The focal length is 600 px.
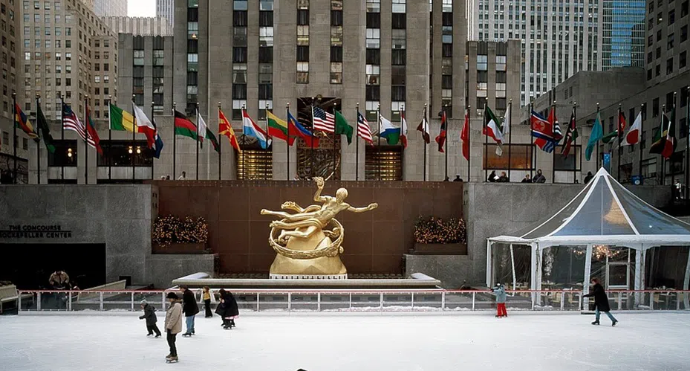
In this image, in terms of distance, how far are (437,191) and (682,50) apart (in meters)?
57.4

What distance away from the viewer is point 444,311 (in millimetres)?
20529

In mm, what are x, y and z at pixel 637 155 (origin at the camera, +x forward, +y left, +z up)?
(66589, -32017, 3335)

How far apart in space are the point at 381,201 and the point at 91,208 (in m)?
13.9

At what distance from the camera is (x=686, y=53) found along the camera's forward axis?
71328 mm

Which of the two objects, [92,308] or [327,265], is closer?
[92,308]

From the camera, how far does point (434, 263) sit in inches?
1136

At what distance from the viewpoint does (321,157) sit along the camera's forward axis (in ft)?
159

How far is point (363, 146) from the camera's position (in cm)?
4729

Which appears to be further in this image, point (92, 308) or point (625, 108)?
point (625, 108)

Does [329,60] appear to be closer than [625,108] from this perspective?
Yes

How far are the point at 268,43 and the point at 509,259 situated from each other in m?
29.9

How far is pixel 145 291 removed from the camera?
64.9ft

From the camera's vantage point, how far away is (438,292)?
20209 millimetres

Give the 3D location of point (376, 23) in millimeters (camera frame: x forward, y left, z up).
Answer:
(49627, -2622, 13306)

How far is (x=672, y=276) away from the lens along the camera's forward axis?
2415 cm

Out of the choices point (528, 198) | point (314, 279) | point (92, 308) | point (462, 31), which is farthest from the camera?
point (462, 31)

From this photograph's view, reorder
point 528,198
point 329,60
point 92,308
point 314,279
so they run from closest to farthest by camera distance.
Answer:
1. point 92,308
2. point 314,279
3. point 528,198
4. point 329,60

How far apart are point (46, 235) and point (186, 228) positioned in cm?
661

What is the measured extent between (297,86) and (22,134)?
1979 inches

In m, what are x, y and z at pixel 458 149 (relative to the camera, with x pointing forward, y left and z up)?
(45.55, -8.54, 2.74)

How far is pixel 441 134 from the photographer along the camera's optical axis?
32.0 metres

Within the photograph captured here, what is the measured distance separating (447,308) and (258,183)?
1282cm
